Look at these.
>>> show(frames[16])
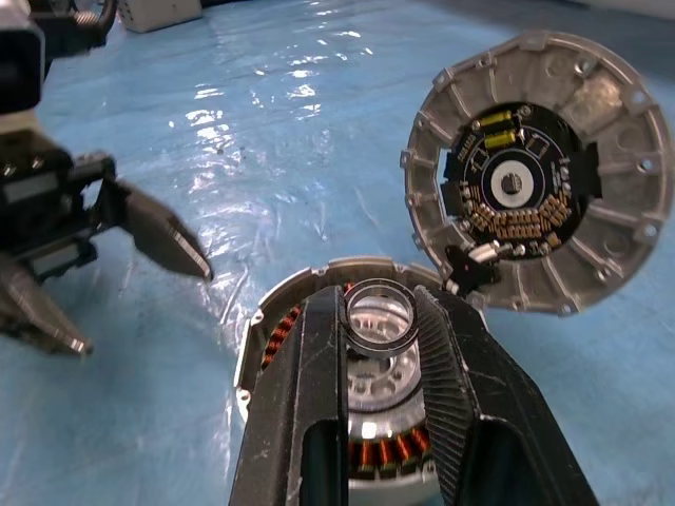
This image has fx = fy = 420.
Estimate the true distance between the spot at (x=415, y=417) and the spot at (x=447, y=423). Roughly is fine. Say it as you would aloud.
seven centimetres
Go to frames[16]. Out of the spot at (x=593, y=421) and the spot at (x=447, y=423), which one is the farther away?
the spot at (x=593, y=421)
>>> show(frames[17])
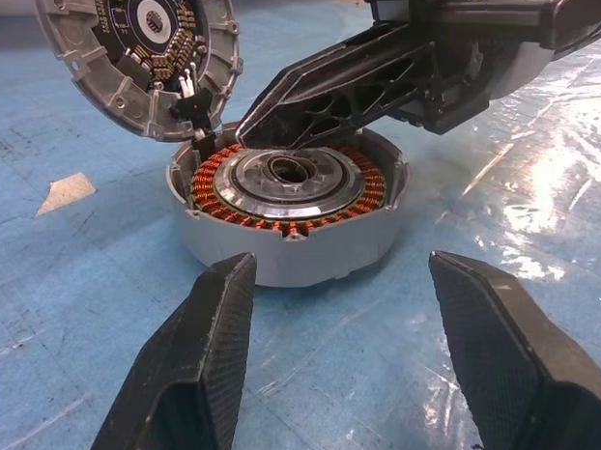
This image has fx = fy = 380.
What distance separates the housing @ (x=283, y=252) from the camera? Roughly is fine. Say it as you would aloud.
twelve centimetres
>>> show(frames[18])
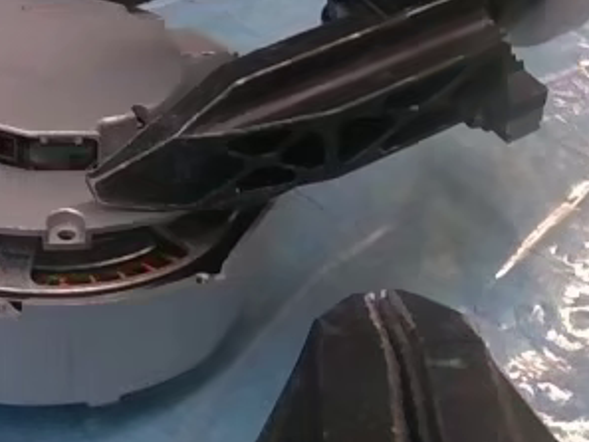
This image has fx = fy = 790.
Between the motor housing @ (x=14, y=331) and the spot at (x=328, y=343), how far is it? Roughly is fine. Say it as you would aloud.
six centimetres
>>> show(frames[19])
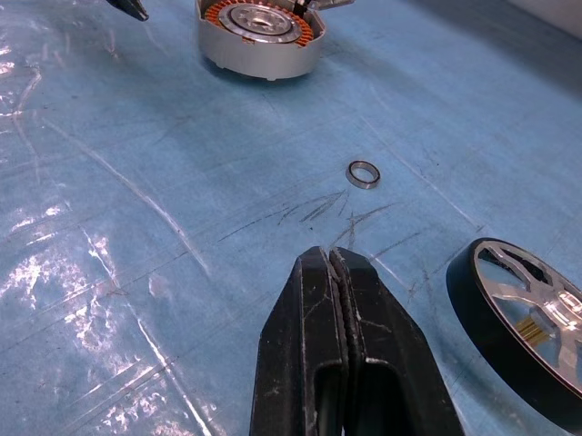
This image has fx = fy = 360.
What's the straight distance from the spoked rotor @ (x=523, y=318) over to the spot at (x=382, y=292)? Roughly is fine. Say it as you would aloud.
thirteen centimetres
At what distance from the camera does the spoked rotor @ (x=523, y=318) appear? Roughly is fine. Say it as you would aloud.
sixteen centimetres
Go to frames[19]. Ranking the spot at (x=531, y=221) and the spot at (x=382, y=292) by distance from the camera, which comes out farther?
the spot at (x=531, y=221)
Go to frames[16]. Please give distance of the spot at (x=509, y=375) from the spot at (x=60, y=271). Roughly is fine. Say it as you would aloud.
nineteen centimetres
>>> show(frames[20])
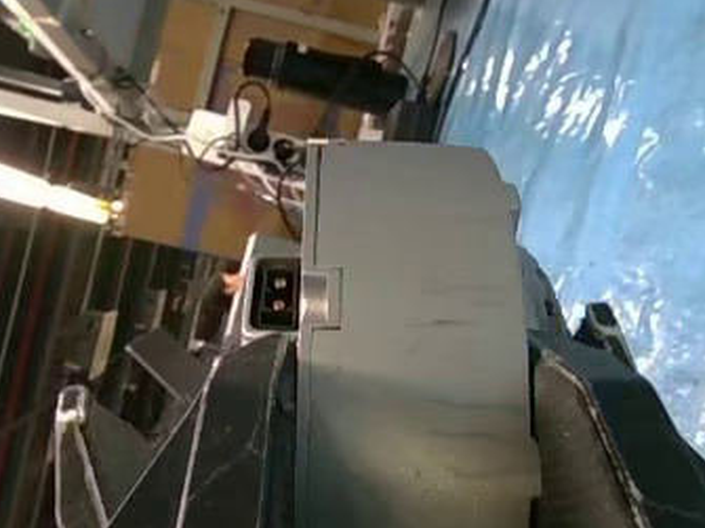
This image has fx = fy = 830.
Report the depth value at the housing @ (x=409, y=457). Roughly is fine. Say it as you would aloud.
eight centimetres
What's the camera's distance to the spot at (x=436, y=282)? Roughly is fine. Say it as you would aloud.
nine centimetres
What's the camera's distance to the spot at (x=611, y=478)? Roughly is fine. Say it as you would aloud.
seven centimetres
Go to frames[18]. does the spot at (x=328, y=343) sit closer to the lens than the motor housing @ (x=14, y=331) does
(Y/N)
Y
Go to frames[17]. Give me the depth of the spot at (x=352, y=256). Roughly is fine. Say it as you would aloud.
thirteen centimetres
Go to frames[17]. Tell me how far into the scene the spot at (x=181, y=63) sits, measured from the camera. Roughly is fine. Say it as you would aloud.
sixteen centimetres
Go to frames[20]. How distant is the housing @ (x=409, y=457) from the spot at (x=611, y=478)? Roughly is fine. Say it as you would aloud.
two centimetres
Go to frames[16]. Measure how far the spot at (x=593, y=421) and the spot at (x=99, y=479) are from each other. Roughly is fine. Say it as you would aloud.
nineteen centimetres
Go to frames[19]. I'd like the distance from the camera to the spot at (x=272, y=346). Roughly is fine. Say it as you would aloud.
seven centimetres
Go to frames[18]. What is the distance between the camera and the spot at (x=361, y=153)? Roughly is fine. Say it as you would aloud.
thirteen centimetres
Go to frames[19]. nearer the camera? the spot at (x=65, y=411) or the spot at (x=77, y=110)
the spot at (x=65, y=411)
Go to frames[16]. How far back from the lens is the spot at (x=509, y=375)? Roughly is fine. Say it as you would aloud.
seven centimetres
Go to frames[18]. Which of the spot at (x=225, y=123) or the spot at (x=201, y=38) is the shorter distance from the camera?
the spot at (x=225, y=123)
